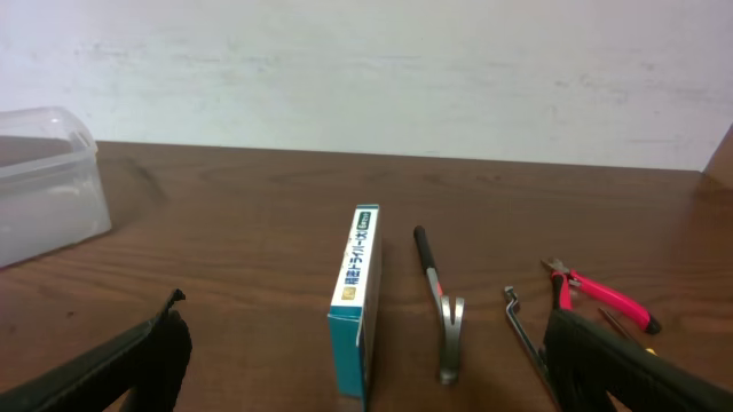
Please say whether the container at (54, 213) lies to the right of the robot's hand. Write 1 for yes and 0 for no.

0

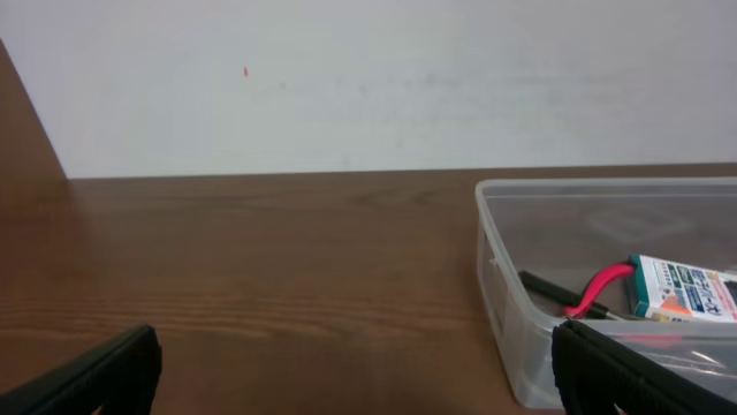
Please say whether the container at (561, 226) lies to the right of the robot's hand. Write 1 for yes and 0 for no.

1

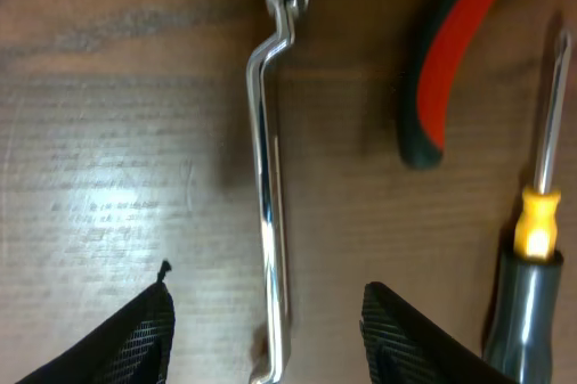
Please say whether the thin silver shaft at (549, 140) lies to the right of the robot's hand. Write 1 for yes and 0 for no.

1

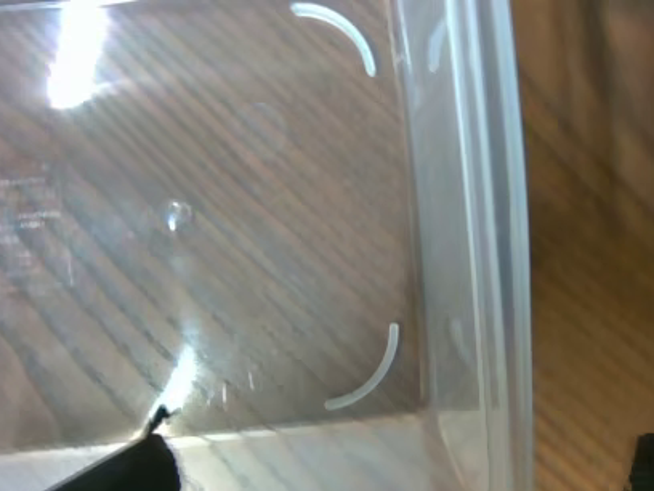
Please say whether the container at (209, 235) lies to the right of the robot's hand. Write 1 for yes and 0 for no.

0

